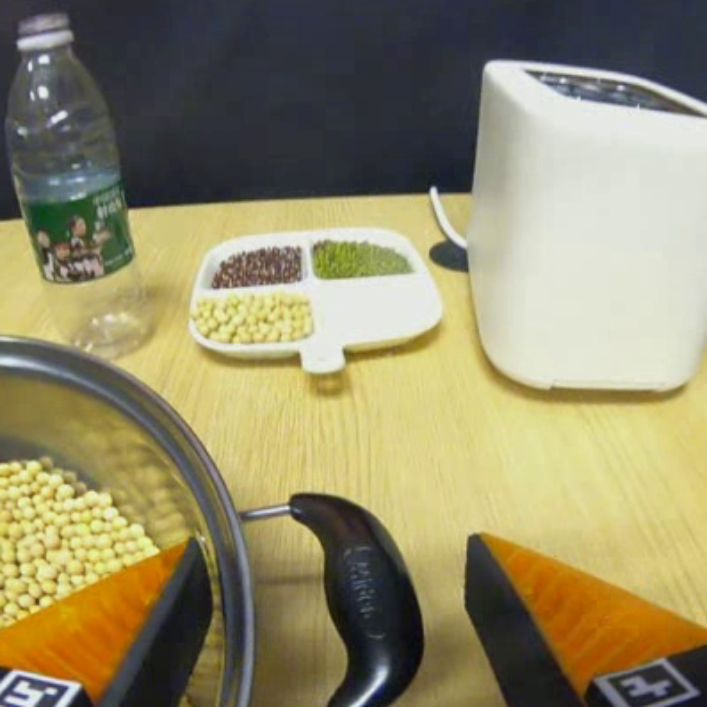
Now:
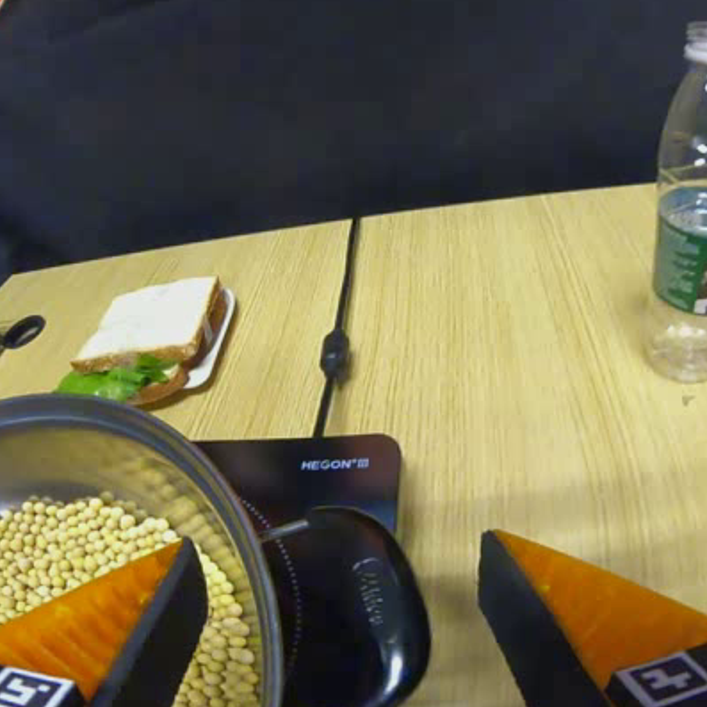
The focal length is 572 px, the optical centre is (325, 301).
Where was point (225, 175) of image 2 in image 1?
out of view
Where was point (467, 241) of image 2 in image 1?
hidden
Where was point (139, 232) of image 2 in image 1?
out of view
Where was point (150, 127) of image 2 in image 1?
out of view
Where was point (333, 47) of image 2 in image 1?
out of view
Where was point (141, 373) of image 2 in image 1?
out of view
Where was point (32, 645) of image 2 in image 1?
on the gripper
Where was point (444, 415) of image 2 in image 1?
out of view
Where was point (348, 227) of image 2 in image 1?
out of view
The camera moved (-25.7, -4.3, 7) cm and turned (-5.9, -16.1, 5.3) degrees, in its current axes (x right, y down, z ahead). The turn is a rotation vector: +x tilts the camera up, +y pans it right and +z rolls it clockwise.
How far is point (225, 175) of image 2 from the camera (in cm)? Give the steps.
Same point in image 1: out of view, so can't triangulate
Depth ≈ 59.7 cm
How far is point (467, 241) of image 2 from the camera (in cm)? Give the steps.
Same point in image 1: hidden, so can't triangulate
Depth ≈ 47.9 cm
